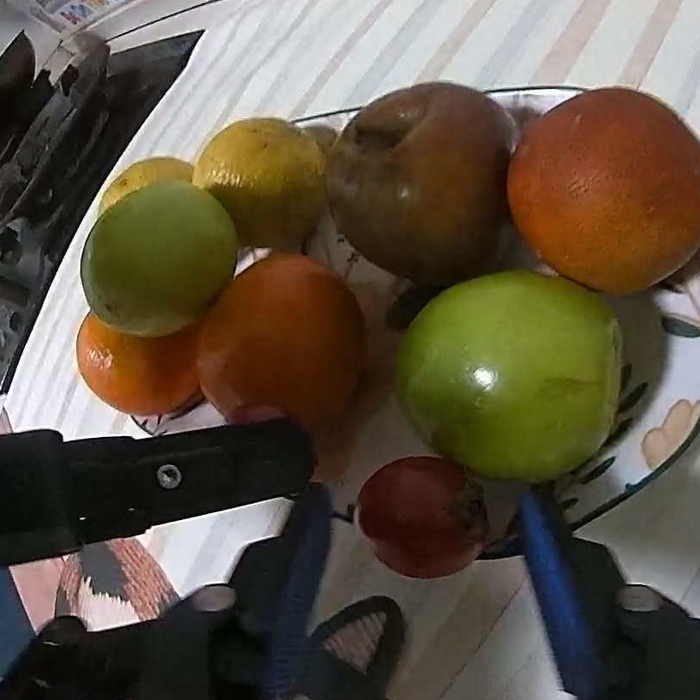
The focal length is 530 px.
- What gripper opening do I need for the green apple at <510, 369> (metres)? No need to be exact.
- about 0.05 metres
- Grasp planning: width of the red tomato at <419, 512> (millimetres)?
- about 30 millimetres
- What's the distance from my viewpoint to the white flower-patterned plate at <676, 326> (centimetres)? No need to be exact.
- about 13 centimetres
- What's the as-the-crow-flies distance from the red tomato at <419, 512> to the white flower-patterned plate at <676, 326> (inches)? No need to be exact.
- about 3 inches
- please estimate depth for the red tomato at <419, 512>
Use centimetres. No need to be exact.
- about 11 centimetres
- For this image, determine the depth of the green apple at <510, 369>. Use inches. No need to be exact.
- about 4 inches
